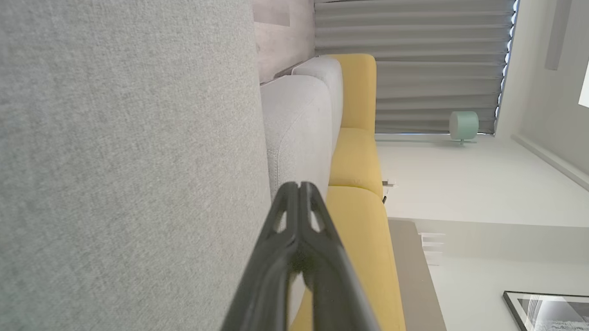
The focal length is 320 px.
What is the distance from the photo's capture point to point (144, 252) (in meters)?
0.164

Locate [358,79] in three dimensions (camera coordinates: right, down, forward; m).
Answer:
(0.582, -0.787, 2.864)

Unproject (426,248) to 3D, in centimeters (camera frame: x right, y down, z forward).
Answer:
(82.6, 51.9, 195.2)

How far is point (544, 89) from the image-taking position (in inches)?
118.55

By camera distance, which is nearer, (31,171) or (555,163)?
(31,171)

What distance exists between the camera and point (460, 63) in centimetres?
330.8

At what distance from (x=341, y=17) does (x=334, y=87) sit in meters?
1.735

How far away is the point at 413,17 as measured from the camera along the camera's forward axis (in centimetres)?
321.4

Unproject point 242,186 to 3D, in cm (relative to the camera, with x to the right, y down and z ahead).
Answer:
(-4.9, 1.9, 29.9)

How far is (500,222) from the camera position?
1.926 meters

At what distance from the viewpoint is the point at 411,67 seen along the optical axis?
11.164 ft

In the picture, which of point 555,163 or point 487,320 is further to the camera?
point 555,163

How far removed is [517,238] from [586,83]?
1.595 m

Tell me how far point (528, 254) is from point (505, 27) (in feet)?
7.775

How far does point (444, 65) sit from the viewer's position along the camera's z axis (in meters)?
3.337

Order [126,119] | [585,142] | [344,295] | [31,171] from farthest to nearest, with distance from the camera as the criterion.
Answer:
[585,142] → [126,119] → [31,171] → [344,295]

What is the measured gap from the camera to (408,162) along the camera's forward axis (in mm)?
2899

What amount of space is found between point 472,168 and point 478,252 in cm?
96.3

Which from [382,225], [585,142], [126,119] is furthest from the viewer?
[585,142]

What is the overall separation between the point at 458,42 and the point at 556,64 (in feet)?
2.956

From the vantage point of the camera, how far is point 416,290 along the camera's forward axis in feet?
4.756

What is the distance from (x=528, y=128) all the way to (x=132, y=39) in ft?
13.275

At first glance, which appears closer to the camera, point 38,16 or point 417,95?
point 38,16
